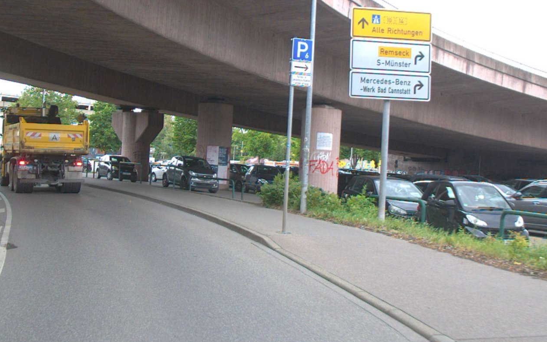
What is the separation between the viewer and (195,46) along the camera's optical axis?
25.9 m

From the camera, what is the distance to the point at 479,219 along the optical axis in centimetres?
1468

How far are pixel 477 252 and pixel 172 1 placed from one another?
16.1m

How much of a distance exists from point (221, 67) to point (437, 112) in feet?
57.9

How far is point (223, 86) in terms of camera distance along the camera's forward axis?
116 ft

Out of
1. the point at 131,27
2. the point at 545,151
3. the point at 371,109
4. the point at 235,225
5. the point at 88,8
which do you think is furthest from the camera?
the point at 545,151

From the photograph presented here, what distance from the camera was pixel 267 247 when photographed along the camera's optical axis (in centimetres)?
1206

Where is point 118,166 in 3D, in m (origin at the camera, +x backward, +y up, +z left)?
(-40.51, 0.24, 9.03)

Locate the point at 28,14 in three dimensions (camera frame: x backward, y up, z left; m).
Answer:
(-22.95, 5.00, 8.18)

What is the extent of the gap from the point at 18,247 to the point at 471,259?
727 centimetres

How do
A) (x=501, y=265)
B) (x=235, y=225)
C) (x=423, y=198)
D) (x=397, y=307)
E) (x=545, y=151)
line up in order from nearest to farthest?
1. (x=397, y=307)
2. (x=501, y=265)
3. (x=235, y=225)
4. (x=423, y=198)
5. (x=545, y=151)

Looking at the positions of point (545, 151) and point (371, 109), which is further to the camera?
point (545, 151)

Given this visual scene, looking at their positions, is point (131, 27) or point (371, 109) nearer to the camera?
point (131, 27)

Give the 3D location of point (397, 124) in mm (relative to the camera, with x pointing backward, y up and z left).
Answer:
(-44765, 2789, -7741)

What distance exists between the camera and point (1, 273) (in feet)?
29.1

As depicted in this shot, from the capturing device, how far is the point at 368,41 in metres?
16.7

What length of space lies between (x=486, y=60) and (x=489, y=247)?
2856cm

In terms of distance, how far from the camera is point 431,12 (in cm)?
1701

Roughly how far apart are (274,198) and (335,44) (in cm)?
1278

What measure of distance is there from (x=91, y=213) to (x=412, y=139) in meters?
41.5

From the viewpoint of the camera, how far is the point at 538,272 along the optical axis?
9.73m

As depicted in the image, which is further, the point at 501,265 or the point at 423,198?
the point at 423,198

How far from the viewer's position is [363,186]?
17927 mm
